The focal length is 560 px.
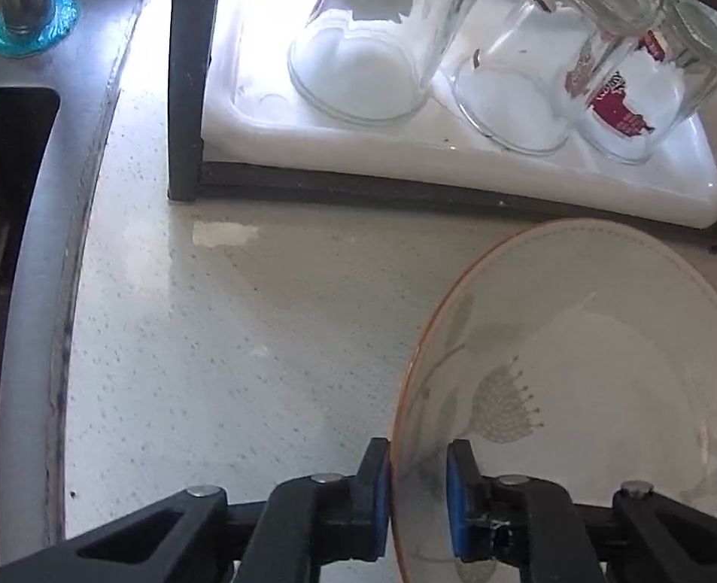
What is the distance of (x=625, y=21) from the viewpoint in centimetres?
19.6

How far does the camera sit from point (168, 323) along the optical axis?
0.186 m

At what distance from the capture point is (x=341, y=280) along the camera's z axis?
0.684 feet

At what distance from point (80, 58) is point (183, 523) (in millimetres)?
208

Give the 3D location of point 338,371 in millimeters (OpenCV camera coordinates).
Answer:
(-7, 28, 197)

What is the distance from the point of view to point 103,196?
0.633 feet

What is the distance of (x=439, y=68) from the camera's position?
240mm

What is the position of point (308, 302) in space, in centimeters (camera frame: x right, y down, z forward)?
(-1.8, 0.4, 20.2)

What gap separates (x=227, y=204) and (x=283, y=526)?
5.69 inches

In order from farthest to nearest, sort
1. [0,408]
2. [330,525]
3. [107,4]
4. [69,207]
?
[107,4], [69,207], [0,408], [330,525]

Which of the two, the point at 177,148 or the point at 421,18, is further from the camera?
the point at 421,18

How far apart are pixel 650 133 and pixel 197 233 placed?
22.1cm

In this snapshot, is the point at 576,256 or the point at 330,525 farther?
the point at 576,256

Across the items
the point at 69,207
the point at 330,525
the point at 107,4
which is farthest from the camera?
the point at 107,4

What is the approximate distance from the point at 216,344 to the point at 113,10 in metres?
0.165

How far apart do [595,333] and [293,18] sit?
190mm

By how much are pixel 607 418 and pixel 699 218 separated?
0.137 m

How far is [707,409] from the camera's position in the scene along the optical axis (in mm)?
201

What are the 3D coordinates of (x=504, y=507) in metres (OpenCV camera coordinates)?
(0.028, 0.042, 0.101)

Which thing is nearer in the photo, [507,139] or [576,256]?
[576,256]

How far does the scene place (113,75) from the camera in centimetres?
21.0

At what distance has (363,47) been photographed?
220 millimetres

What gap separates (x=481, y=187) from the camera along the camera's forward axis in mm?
226
